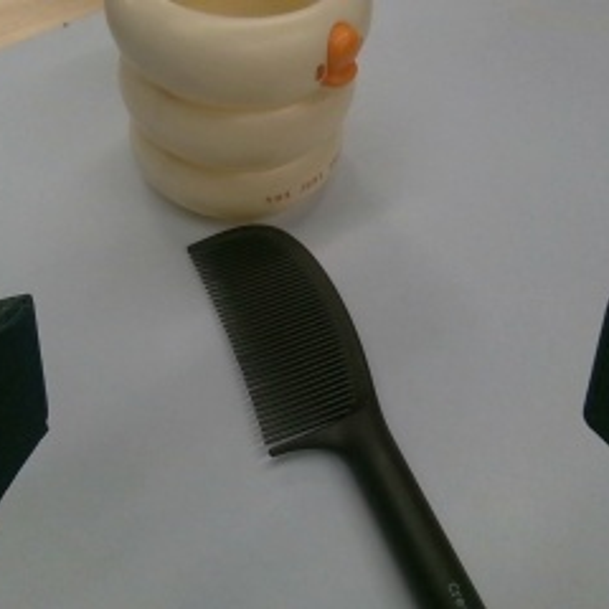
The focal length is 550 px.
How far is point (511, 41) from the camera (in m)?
0.348
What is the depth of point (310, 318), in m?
0.231
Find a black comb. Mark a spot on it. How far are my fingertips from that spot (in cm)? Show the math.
Where the fingertips would meet: pixel (305, 314), depth ≈ 11.2 cm
Black comb: pixel (315, 381), depth ≈ 21.6 cm
Ahead = object depth - fingertip depth = 21.6 - 11.2 = 10.4 cm
Right of the fingertips ≈ 1.3 cm
Down from the fingertips ≈ 2.8 cm
Total distance = √(ahead² + right² + down²) = √(10.4² + 1.3² + 2.8²) = 10.8 cm
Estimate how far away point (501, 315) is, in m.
0.245
